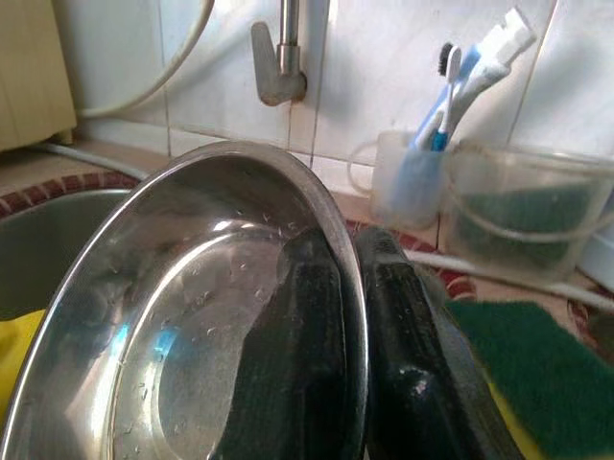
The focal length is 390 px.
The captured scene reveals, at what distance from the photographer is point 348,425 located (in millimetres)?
63

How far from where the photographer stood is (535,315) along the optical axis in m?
0.226

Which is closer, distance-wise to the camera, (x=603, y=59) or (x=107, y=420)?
(x=107, y=420)

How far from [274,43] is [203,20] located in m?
0.071

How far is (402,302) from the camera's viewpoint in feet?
0.216

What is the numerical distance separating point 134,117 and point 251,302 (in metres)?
0.420

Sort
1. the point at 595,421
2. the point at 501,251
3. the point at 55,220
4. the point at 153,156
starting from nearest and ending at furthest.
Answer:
the point at 595,421 → the point at 501,251 → the point at 55,220 → the point at 153,156

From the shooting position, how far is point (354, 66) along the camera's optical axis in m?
0.381

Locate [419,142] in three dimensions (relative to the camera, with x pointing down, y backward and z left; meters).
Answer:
(-0.070, -0.327, -0.097)

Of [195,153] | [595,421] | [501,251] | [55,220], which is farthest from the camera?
[55,220]

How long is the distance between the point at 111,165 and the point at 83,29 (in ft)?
0.572

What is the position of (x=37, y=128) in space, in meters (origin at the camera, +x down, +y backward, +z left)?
(-0.107, -0.429, 0.298)

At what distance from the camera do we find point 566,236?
0.895 feet

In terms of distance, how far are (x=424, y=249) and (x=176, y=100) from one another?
33.1 centimetres

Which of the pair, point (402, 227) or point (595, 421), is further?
point (402, 227)

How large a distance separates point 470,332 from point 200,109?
1.233ft

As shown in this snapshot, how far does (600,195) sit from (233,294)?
0.885ft

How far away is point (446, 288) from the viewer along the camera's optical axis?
0.993 ft

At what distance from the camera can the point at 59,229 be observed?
389 mm

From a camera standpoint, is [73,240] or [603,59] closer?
[603,59]

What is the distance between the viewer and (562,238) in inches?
10.72

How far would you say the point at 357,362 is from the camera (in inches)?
2.63

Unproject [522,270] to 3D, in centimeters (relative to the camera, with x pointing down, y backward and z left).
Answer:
(3.5, -28.7, -16.2)
